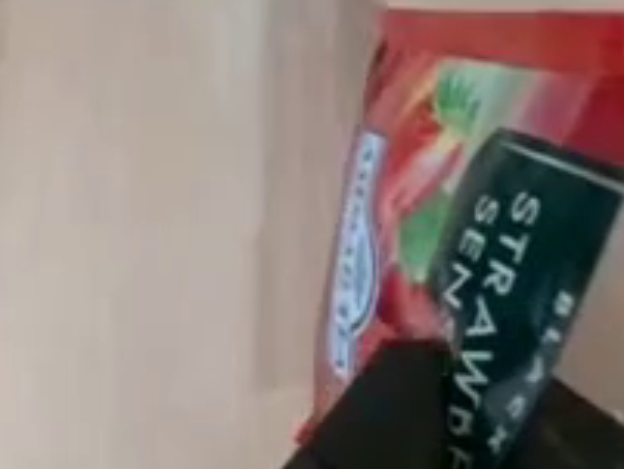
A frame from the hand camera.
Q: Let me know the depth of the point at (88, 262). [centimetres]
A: I'd say 19 centimeters.
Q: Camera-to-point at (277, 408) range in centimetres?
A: The camera is 16 centimeters from the point at (277, 408).
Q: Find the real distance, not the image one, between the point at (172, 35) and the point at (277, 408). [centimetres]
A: Looks like 8 centimeters.
